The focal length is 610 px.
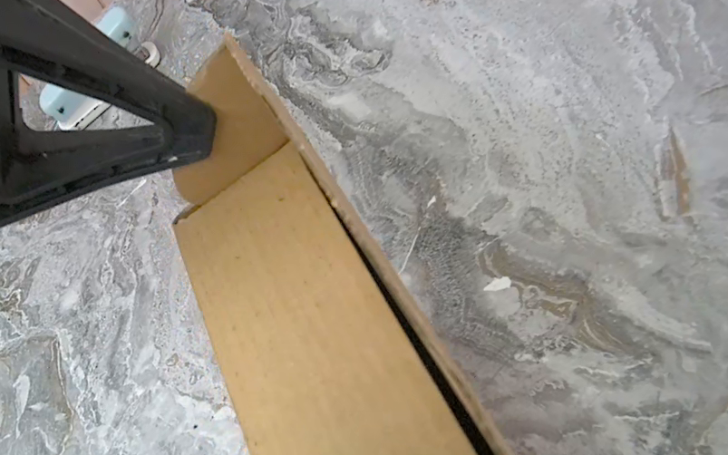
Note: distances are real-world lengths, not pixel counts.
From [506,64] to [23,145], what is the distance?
304mm

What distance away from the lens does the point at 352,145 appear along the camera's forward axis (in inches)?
15.97

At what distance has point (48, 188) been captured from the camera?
0.168 m

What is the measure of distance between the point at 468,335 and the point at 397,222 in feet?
0.256

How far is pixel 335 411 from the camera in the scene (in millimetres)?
145

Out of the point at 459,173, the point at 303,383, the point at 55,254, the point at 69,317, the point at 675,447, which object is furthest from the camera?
the point at 55,254

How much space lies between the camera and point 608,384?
0.289 metres

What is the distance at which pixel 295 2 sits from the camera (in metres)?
0.501

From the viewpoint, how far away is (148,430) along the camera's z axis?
13.21 inches

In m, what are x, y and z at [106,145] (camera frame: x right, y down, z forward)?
(-0.079, -0.023, 0.175)

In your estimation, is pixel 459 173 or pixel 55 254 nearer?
pixel 459 173

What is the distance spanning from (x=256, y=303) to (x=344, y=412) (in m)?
0.039

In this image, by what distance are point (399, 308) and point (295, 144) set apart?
0.194 ft

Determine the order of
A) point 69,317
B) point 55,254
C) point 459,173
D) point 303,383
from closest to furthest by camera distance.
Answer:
point 303,383 < point 459,173 < point 69,317 < point 55,254

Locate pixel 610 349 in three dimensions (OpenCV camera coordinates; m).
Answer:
(0.106, 0.052, 0.297)

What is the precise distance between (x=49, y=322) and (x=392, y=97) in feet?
0.919

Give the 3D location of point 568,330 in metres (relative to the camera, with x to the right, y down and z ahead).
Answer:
(0.091, 0.046, 0.306)

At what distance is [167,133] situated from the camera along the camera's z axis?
0.579 ft

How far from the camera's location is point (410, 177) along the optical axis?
1.240 ft

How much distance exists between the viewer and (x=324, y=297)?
6.36 inches

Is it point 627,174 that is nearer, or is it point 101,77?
point 101,77

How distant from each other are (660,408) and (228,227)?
0.667 feet

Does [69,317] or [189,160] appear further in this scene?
[69,317]
